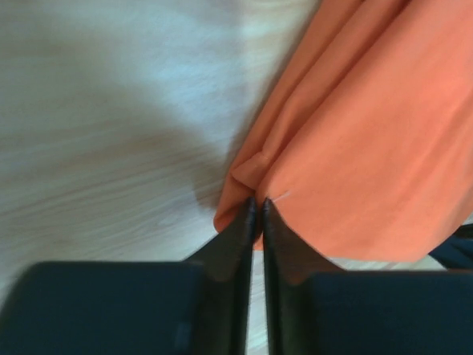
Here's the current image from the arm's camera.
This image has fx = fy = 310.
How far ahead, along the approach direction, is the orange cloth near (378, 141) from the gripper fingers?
Roughly 0.038 meters
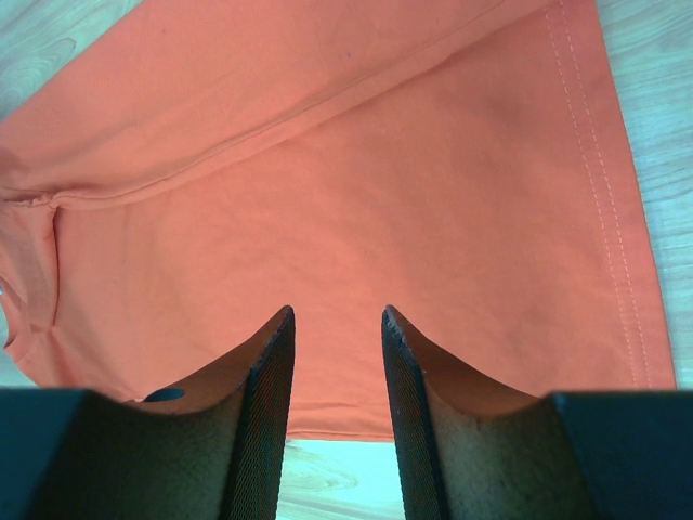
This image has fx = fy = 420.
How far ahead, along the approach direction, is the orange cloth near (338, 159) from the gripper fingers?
Roughly 0.116 meters
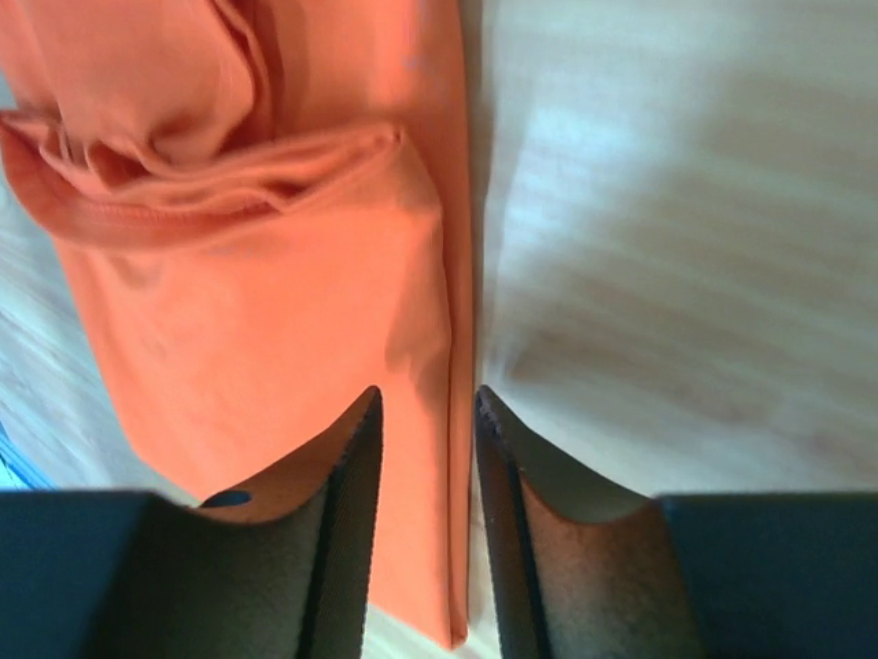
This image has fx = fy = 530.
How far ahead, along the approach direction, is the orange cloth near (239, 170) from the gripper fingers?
Roughly 0.036 meters
